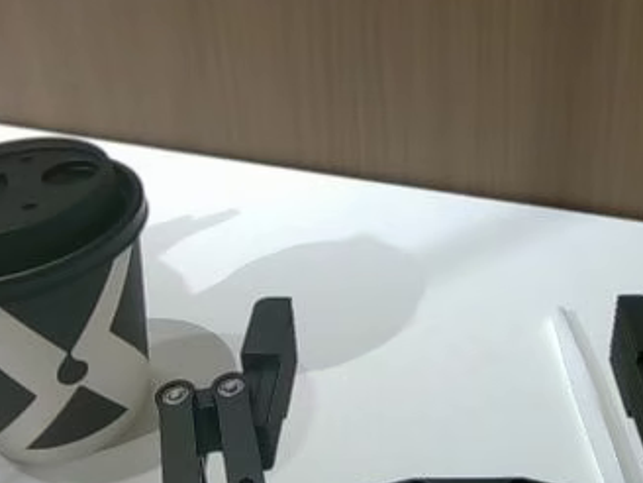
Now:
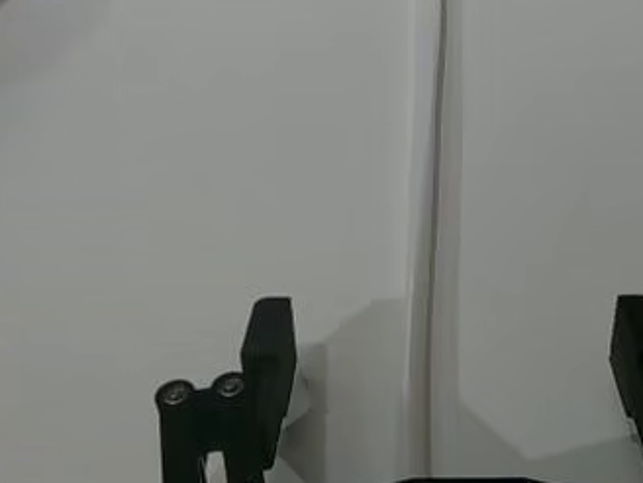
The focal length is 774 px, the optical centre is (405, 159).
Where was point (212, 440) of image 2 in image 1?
on the gripper
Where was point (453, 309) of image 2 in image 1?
out of view
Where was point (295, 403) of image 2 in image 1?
out of view
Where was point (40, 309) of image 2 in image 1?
out of view
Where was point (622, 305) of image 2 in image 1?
on the gripper
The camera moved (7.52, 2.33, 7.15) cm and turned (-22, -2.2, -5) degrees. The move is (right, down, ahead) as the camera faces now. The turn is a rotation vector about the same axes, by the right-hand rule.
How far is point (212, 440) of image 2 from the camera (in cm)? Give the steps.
In image 1: it moves with the camera, so can't triangulate
Depth by eye ≈ 14.3 cm
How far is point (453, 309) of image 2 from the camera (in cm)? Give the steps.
In image 1: out of view, so can't triangulate
Depth by eye ≈ 20.3 cm
